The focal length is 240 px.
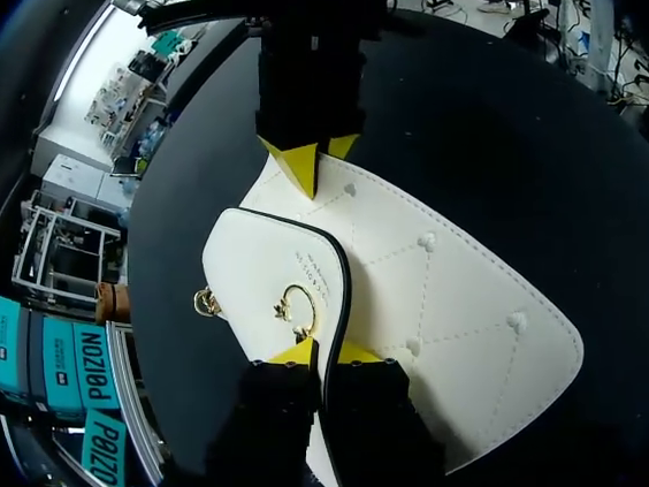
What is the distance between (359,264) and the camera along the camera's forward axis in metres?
0.108

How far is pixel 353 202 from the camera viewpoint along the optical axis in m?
0.116

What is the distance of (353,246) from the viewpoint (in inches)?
4.40

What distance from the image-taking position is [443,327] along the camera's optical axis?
0.077m

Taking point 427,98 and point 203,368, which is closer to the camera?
point 427,98

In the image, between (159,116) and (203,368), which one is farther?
(159,116)

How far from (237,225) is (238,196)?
7.4cm

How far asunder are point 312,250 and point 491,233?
9.7 centimetres

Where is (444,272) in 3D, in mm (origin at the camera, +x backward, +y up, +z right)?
(-81, -10, 44)

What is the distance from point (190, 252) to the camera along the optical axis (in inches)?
10.21

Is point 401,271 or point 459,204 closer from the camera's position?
point 401,271

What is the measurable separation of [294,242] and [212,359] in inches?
6.42

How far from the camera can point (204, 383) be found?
0.200 m

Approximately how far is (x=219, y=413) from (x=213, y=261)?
15.4 cm

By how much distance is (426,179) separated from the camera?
136 mm

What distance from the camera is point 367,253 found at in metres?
0.106

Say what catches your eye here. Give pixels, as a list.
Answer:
- gold ring clasp (297, 310)

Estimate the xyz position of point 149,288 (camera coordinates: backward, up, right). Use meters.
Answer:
(-0.325, -0.072, -0.294)
